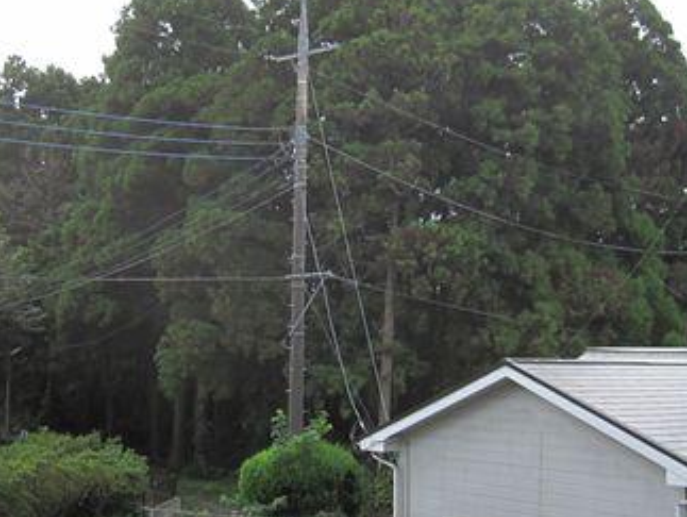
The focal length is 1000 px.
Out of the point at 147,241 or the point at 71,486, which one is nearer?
the point at 71,486

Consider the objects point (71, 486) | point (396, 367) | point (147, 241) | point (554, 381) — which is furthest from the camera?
point (147, 241)

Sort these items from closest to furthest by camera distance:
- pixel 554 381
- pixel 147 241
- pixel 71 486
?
pixel 554 381 → pixel 71 486 → pixel 147 241

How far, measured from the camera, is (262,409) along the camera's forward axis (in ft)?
89.9

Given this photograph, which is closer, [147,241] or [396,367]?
[396,367]

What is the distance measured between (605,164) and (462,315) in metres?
5.66

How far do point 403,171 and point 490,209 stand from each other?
2274mm

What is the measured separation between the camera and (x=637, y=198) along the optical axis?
28393 millimetres

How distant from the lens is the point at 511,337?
73.1 feet

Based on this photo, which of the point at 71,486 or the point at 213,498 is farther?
the point at 213,498

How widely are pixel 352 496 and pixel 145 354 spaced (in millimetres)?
13774

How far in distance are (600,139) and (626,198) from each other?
1.80 m

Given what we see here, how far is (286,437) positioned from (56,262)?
14963mm

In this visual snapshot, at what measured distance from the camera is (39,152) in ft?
125

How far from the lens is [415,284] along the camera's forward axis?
2204cm

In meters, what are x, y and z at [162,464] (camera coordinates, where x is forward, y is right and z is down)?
(31.41, -5.79, 6.60)

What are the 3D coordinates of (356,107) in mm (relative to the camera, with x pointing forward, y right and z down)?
(22656, 258, -3321)

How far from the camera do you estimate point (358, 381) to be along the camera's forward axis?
22078mm

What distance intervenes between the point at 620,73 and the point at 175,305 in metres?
13.0

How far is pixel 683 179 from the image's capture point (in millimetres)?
30358

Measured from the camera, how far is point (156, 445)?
32481mm

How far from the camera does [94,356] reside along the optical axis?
30.3m

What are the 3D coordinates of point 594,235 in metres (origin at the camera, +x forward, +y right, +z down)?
(25.68, 6.22, -0.55)
